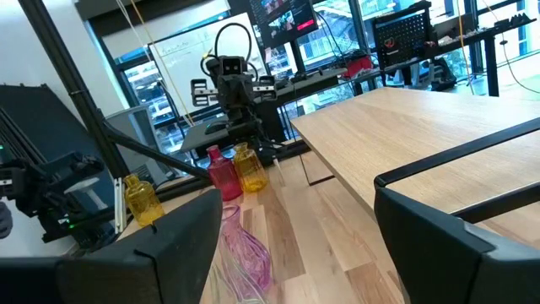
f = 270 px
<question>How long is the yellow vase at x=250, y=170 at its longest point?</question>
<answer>around 12 centimetres</answer>
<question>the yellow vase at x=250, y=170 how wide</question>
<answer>around 6 centimetres</answer>
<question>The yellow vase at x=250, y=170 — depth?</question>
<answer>around 63 centimetres</answer>
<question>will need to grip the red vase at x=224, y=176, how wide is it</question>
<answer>around 6 centimetres</answer>
